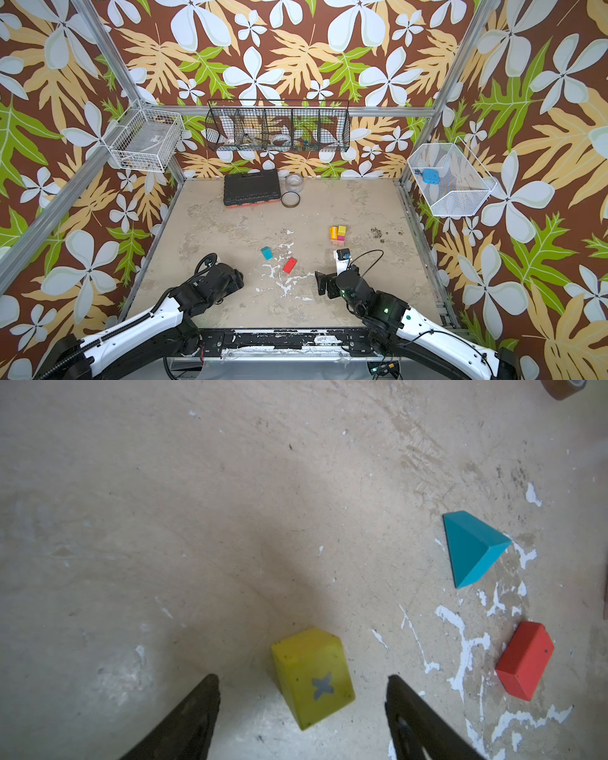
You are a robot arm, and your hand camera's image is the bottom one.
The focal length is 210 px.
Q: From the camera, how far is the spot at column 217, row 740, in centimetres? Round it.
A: about 11 centimetres
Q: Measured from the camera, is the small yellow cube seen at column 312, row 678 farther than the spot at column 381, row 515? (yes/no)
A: no
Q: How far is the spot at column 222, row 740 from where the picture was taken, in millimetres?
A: about 106 millimetres
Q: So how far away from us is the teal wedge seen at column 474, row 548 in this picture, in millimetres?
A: about 156 millimetres
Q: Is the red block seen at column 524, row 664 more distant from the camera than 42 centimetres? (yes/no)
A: no
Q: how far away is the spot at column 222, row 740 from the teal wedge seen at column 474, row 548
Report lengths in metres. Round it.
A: about 0.20 metres
